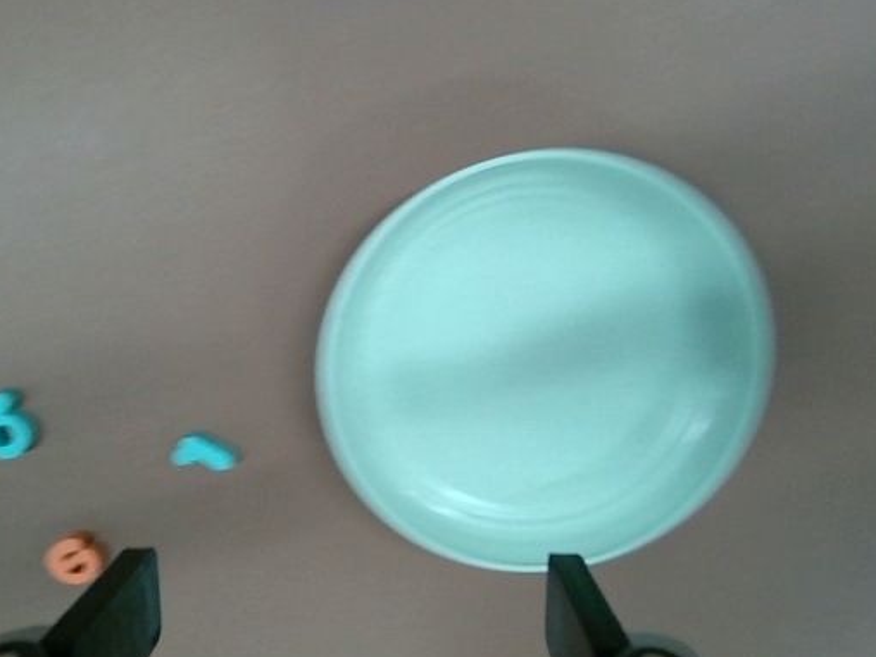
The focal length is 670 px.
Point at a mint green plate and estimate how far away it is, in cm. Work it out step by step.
Pixel: (545, 347)
Endpoints: (317, 392), (771, 327)
Span in the image = sqrt((771 - 317)**2 + (392 - 327)**2) = 459 px
True span ~ 20.2 cm
Depth = focal length * true span / span in the image = 670 * 20.2 / 459 = 29.5 cm
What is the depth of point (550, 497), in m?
0.336
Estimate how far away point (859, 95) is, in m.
0.292
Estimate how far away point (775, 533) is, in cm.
34.8
